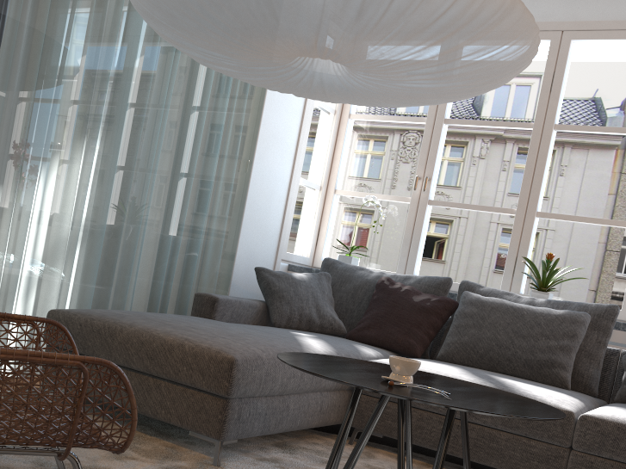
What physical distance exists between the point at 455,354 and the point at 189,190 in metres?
1.64

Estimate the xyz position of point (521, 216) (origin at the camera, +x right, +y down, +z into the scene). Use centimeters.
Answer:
(126, -10, 474)

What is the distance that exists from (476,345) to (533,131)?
62.6 inches

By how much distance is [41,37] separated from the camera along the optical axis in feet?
10.3

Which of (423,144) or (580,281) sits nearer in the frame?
(423,144)

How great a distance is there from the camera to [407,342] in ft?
13.1

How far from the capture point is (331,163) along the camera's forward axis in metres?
5.41

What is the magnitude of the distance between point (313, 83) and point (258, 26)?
1.90 ft

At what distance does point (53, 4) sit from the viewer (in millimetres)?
3182

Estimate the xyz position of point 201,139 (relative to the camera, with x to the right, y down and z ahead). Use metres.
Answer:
(-0.60, -0.51, 4.13)

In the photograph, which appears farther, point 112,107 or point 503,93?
point 503,93

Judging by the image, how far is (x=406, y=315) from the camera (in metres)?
4.09

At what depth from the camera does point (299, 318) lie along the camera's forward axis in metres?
4.15

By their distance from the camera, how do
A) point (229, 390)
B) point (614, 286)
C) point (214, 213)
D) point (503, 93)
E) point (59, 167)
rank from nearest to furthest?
point (229, 390)
point (59, 167)
point (214, 213)
point (614, 286)
point (503, 93)

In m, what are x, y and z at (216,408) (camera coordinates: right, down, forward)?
(-0.34, 0.61, 2.63)

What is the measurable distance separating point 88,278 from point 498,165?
6088cm

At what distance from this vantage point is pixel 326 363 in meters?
2.29

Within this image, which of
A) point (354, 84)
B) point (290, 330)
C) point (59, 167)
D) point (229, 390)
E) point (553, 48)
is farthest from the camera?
point (553, 48)

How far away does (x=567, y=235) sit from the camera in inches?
2299

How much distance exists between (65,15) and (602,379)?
9.98 ft

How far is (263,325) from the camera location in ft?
13.8

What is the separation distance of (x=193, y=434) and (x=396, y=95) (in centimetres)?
146

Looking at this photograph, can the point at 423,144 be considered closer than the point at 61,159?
No
